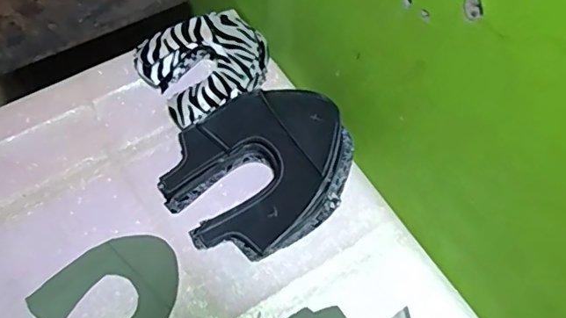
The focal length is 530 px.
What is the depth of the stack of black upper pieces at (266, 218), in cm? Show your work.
Endpoints: (161, 175), (348, 174)
Physical size ≈ 24.3 cm
Size in pixels = √((348 − 161)² + (175 − 174)²) = 187 px
Distance from the camera = focal length × physical size / size in pixels = 530 × 24.3 / 187 = 68.9 cm
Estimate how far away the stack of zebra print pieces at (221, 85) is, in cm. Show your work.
Endpoints: (154, 88), (258, 30)
Physical size ≈ 17.6 cm
Size in pixels = √((258 − 154)² + (88 − 30)²) = 119 px
Distance from the camera = focal length × physical size / size in pixels = 530 × 17.6 / 119 = 78.4 cm
